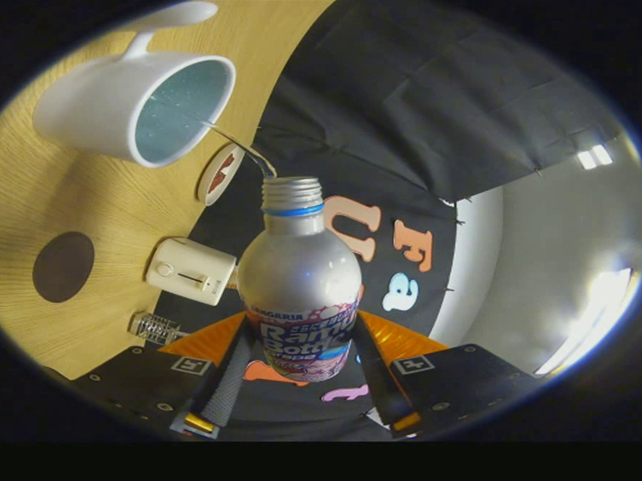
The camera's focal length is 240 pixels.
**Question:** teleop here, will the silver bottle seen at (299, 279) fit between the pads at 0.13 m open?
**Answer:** yes

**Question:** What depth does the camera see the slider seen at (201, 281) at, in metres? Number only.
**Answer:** 0.435

